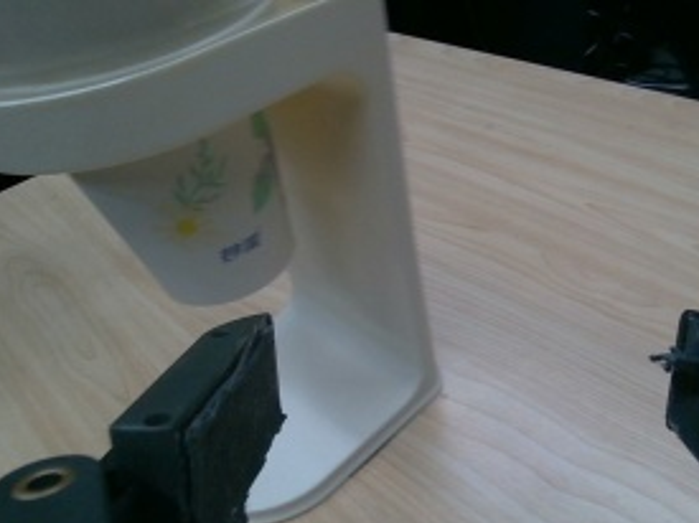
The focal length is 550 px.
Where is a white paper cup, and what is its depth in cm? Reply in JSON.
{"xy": [189, 201], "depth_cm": 16.2}
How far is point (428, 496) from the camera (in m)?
0.244
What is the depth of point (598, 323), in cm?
30.4
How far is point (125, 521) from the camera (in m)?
0.062
